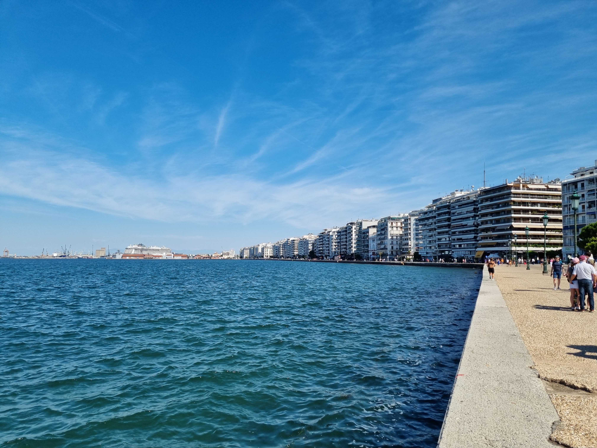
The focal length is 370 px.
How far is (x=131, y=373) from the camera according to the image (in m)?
10.1

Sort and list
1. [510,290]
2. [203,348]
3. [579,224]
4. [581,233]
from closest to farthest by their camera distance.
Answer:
1. [203,348]
2. [510,290]
3. [581,233]
4. [579,224]

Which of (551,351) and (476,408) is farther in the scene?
(551,351)

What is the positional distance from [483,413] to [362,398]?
13.2ft

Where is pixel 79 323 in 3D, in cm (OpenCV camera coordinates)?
(-1055, 477, 1795)

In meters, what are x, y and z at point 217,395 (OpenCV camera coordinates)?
(-1.85, 3.91, 8.51)

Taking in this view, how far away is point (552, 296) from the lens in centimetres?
1827

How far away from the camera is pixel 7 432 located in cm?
692

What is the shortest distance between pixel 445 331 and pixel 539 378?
30.0 feet

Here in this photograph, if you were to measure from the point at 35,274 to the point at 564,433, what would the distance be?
3211 inches

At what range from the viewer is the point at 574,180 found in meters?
74.8

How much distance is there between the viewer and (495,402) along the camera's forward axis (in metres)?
4.95

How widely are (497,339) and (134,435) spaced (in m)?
7.79

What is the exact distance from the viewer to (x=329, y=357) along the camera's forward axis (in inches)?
448

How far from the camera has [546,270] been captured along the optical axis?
158 feet

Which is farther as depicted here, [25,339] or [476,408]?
[25,339]

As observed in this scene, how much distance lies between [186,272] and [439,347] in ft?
230

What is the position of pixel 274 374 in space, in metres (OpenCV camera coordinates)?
(-0.63, 3.97, 9.82)

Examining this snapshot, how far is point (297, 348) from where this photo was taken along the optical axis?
12586mm

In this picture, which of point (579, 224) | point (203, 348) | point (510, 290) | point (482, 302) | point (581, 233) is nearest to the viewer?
point (203, 348)

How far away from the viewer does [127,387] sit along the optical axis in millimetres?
9055

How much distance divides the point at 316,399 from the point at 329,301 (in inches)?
699

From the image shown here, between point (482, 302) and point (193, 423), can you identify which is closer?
point (193, 423)
